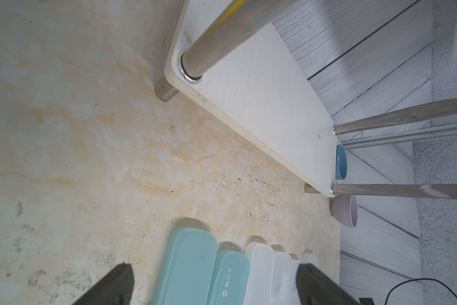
fingertips → the teal pencil case at pixel <179, 299> - 16 centimetres
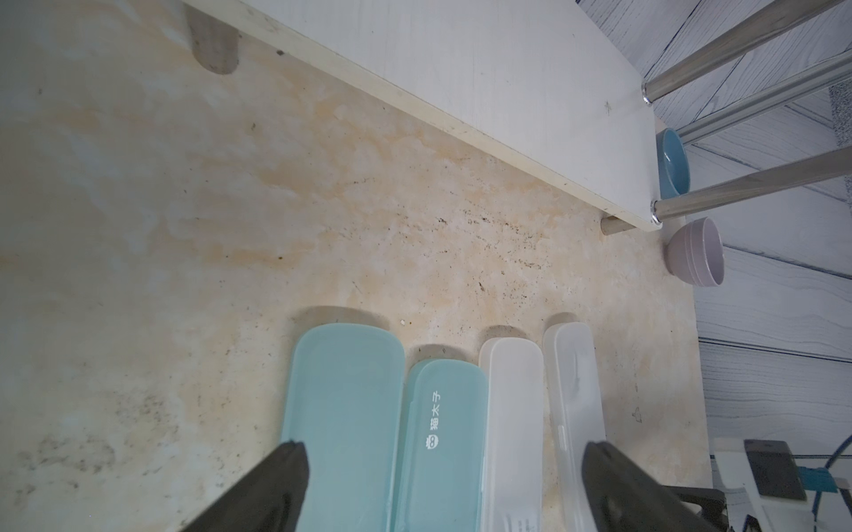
fingertips → the teal pencil case at pixel <445, 407> - 14 centimetres
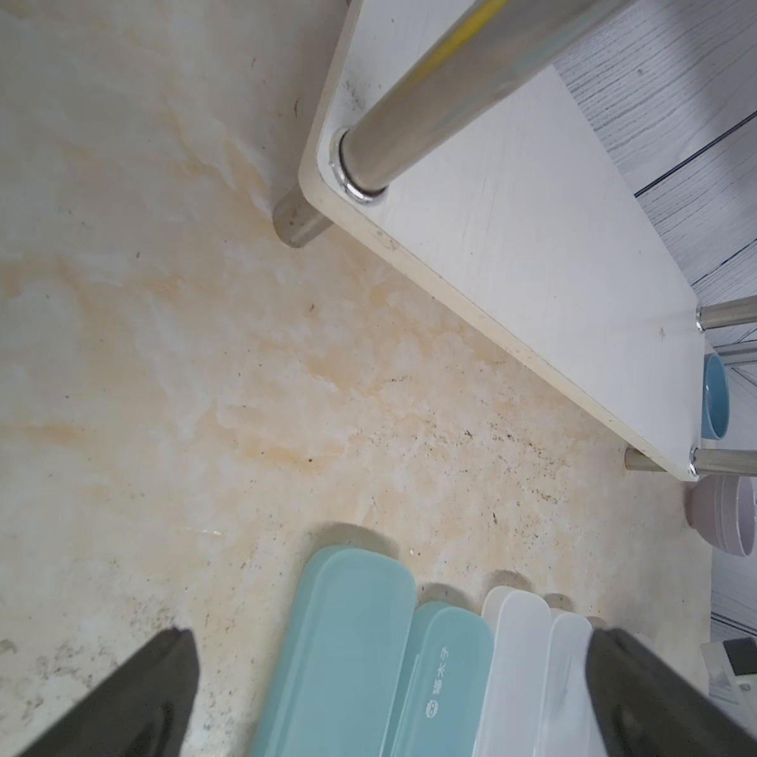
fingertips → the teal pencil case at pixel <328, 705> - 15 centimetres
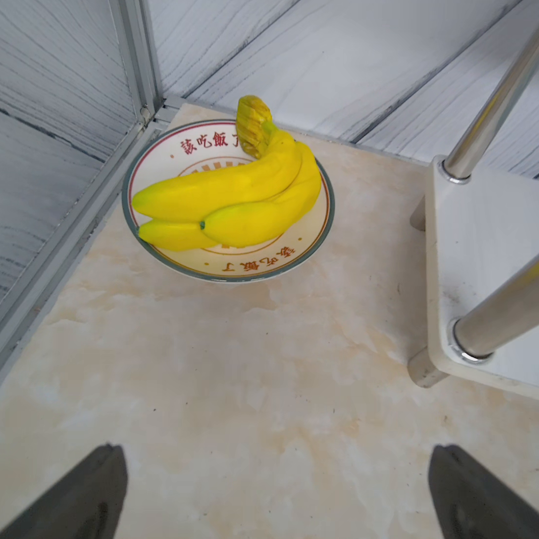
fingertips → the plate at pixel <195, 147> - 32 centimetres
